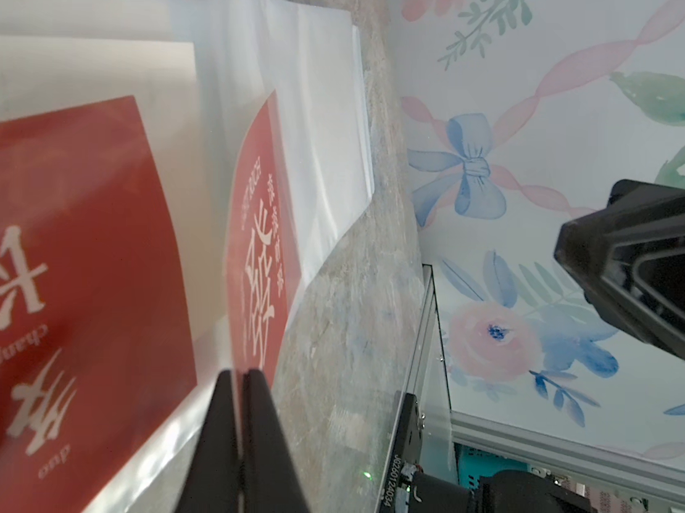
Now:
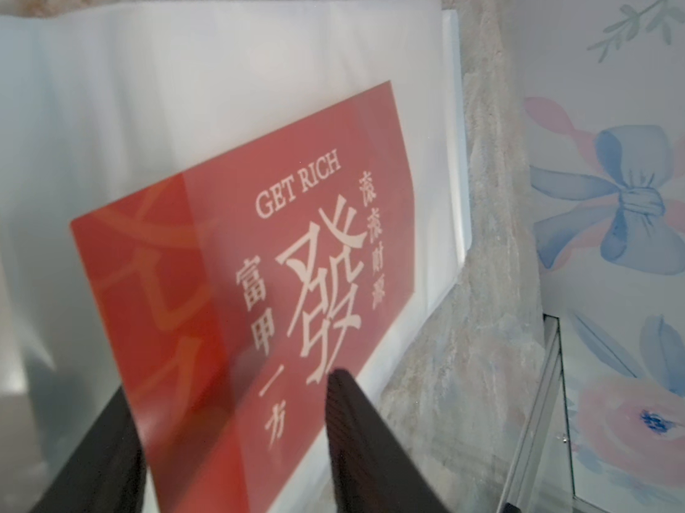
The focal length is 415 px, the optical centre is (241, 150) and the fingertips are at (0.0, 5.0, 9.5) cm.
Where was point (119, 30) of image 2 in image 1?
[228, 3]
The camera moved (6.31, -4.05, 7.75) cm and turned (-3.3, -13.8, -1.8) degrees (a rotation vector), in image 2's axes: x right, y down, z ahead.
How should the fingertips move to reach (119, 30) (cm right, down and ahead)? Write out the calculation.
Same point in image 1: (228, 3)
Lens distortion: small
With the camera's turn undone = (228, 3) rotated by (3.3, 13.8, 1.8) degrees = (335, -27)
Shift in x = 335 - 119 = 216 px
Pixels from centre = 335 - 241 = 94 px
Depth = (focal length * move right - pixels from centre * move ahead) / shift = (415 * 6.31 - 94 * 7.75) / 216 = (2618.65 - 728.5) / 216 = 1890.15 / 216 = 8.8 cm
Right of the camera = (x - centre x) * depth / focal length = (119 - 241) * 8.8 / 415 = -2.6 cm
Down from the camera = (y - centre y) * depth / focal length = (30 - 150) * 8.8 / 415 = -2.5 cm
From the fingertips = (right, down, depth) - fingertips = (-2.6, -2.5, 8.8) - (0.0, 5.0, 9.5) = (-2.6, -7.5, -0.7) cm
Between the fingers? no
